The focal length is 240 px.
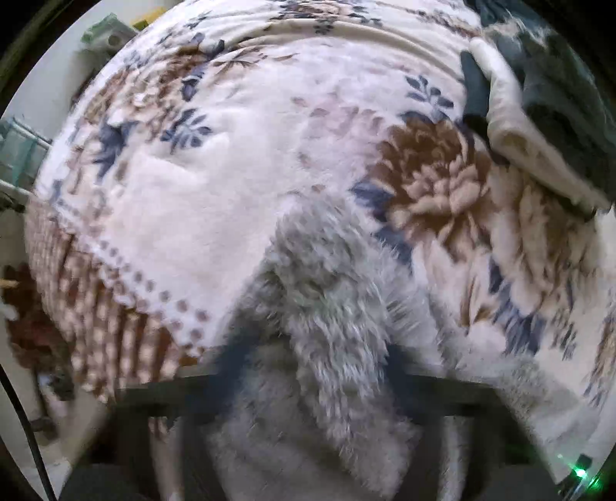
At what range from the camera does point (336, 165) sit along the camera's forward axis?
8.42 inches

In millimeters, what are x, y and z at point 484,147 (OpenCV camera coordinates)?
(225, -147, 214)

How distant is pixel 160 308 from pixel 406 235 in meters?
0.26

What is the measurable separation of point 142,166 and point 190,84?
15.1 cm

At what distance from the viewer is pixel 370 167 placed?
0.698 feet

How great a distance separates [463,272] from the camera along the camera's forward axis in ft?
0.67

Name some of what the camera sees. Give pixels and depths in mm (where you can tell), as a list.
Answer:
- grey fluffy pants [327,270]
- green rack [15,154]
- floral blanket [212,174]: 227 mm

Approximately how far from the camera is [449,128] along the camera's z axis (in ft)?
0.72

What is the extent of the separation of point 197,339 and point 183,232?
4.36 inches

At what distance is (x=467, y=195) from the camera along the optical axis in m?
0.21

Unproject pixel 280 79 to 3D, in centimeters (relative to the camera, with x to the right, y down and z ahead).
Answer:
(-3.9, -24.1, 24.3)

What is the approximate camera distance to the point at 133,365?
0.654 feet

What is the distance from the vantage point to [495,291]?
0.20 m

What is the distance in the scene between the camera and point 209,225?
21.9 centimetres

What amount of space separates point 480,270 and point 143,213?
1.269 feet
